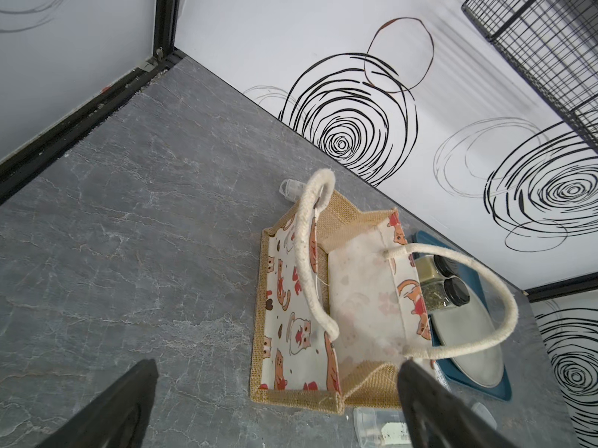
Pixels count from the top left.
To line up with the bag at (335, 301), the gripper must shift right.
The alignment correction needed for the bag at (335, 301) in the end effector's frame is 89 millimetres right and 180 millimetres down.
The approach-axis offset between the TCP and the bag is 231 millimetres.
